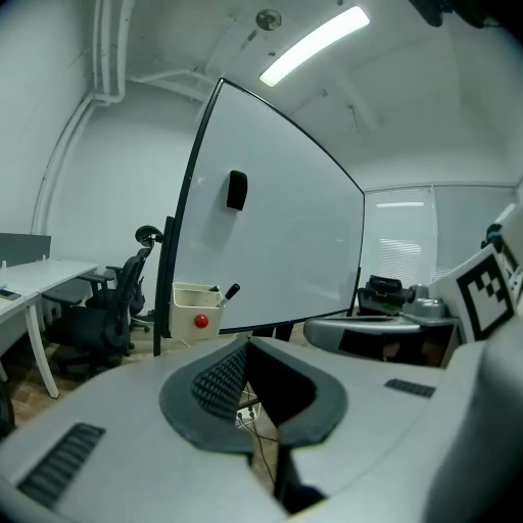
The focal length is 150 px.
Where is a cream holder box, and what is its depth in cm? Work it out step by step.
Location: (194, 307)
Opposite edges: (170, 311), (221, 318)
Size in the image = sqrt((221 - 170)**2 + (318 - 311)**2) = 51 px
Real size ~ 11.5 cm
Distance = focal length * real size / size in the image = 150 * 11.5 / 51 = 33.8 cm
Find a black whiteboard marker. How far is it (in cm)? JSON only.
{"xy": [229, 292], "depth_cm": 35.8}
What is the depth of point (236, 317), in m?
0.49
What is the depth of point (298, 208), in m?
0.59
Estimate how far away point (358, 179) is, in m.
2.10
